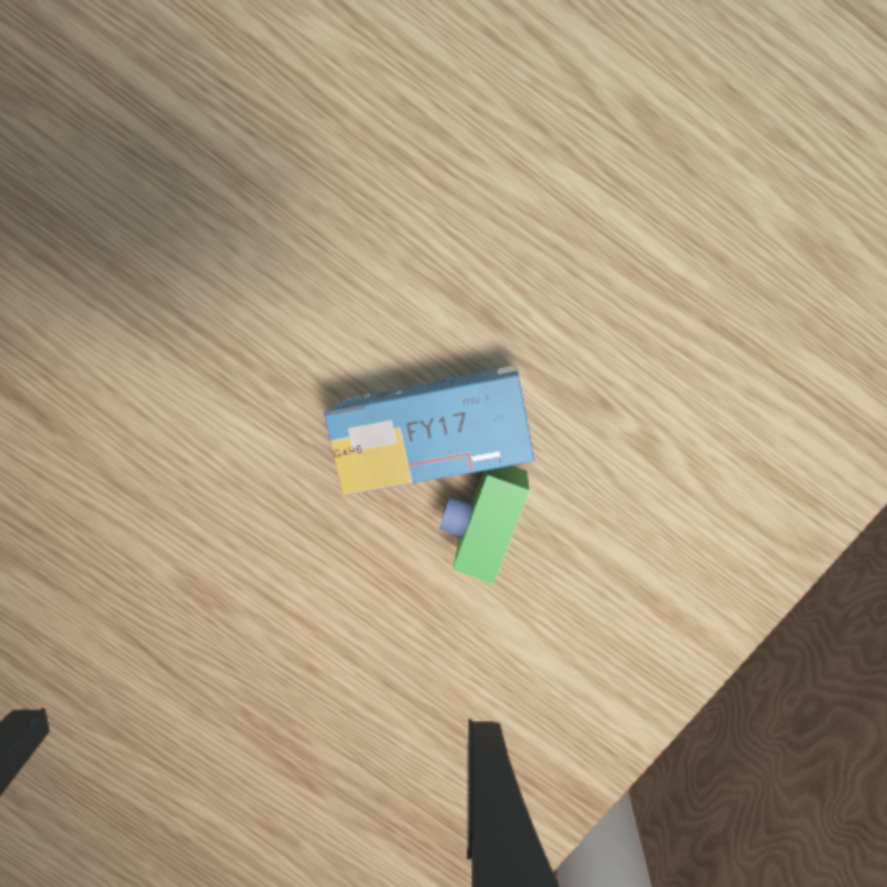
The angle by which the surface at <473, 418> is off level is 0 deg.
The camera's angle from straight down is 12 deg.
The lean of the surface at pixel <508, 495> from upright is 89 deg.
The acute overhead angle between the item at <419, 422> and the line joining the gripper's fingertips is 12 deg.
